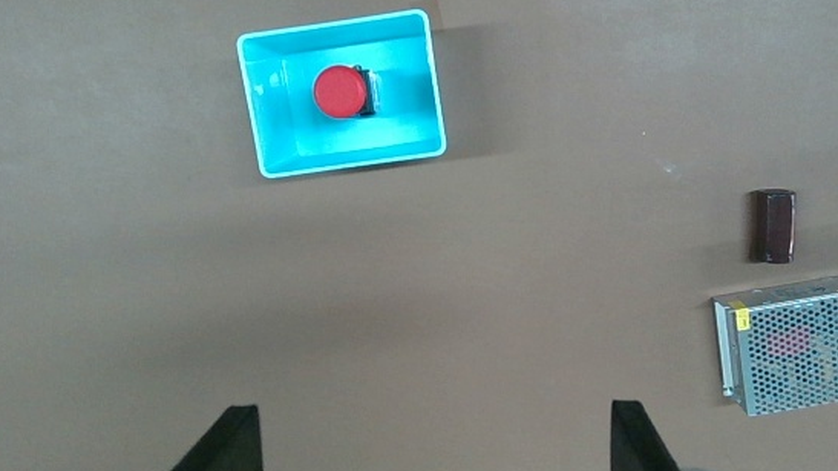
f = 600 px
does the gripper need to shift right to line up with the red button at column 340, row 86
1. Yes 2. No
2
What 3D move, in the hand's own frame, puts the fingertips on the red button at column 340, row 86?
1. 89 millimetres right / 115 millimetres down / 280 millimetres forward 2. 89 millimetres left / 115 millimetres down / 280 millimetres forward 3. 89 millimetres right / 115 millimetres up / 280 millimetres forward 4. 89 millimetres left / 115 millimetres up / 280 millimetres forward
4
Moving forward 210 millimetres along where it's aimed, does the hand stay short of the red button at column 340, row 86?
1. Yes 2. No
1
